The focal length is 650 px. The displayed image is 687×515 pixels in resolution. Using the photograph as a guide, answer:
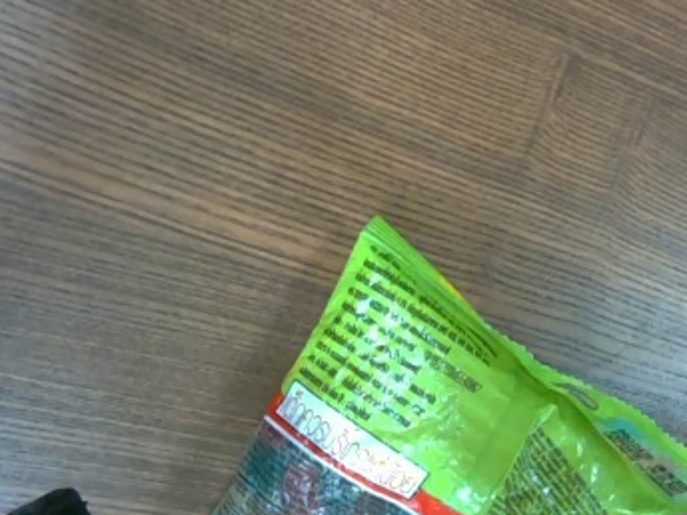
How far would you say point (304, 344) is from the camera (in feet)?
0.707

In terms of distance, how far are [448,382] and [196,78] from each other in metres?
0.116

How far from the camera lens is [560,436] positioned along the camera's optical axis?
0.624 ft

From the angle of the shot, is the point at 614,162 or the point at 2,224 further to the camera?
the point at 614,162

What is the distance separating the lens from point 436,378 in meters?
0.189

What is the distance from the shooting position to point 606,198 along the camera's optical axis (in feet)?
0.740

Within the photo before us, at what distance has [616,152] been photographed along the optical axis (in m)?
0.224

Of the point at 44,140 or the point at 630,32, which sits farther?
the point at 630,32

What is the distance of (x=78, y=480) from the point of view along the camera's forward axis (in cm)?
21.0

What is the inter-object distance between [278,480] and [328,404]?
0.094 feet

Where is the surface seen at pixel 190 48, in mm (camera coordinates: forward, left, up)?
(198, 44, 60)

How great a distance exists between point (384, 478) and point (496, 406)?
0.129 feet

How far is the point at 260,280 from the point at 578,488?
4.72 inches

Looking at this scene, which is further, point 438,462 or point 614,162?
point 614,162

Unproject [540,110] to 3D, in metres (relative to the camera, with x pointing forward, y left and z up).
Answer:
(0.217, -0.067, 0.050)

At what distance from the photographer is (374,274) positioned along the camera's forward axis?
197mm

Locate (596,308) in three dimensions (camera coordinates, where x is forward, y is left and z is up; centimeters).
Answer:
(23.1, -9.4, -1.9)

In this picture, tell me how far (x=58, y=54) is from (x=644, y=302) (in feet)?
0.688

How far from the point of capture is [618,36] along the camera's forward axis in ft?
0.715

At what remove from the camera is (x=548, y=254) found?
22.5cm

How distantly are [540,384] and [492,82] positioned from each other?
10.0 centimetres
